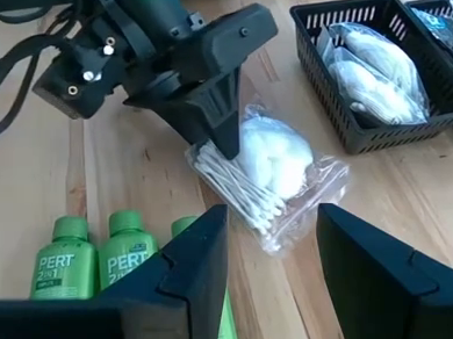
- Vertically, in the tool's frame, how far is it from the tool tip's line to the green bottle seen at <64, 280>?
- Shift 99 mm down to line up.
- Should the end effector go left or right so it's aligned with the green bottle seen at <64, 280>?
- It's left for the green bottle seen at <64, 280>.
- What is the distance that the fingertips are from the white packet seen at <280, 179>?
- Close to 184 mm.
- If the hand keeps moving straight where it points, how far until the fingertips are level with the green bottle seen at <64, 280>?
- Still 92 mm.
